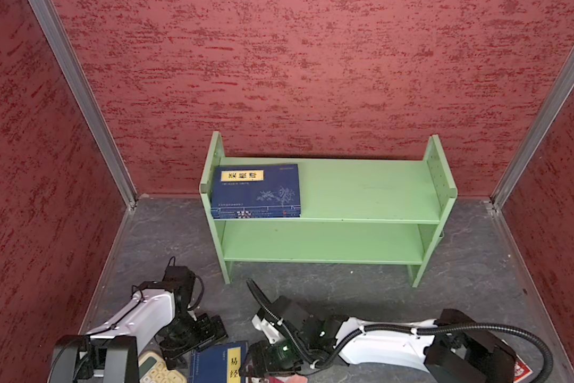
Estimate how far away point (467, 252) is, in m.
1.11
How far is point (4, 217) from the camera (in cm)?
73.0
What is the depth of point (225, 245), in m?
0.96
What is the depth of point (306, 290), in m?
1.03
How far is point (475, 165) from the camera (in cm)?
117.2
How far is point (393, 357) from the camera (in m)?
0.57
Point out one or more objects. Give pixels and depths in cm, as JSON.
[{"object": "green wooden two-tier shelf", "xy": [393, 209], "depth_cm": 81.3}]
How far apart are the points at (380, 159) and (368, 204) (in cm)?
34.2
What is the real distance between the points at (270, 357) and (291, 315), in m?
0.13
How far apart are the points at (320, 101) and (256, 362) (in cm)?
65.6
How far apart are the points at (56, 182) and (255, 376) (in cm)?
64.0
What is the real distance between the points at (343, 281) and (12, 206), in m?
0.76
